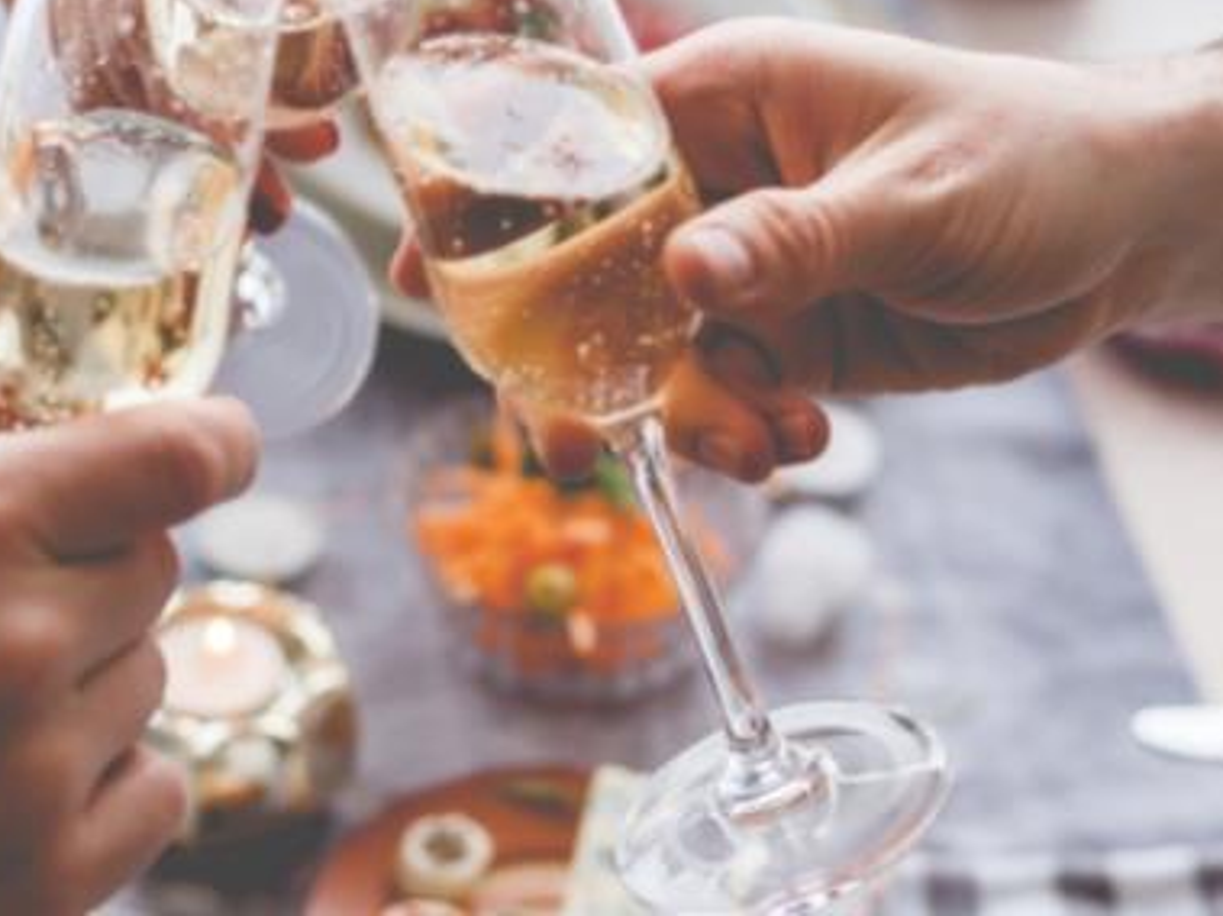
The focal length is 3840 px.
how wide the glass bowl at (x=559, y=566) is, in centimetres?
Around 10.1 centimetres across.
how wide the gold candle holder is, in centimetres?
Around 7.6 centimetres across.
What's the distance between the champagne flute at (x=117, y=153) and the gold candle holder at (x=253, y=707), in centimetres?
Looks like 30.4 centimetres.
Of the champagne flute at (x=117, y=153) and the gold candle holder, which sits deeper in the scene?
My answer is the gold candle holder.
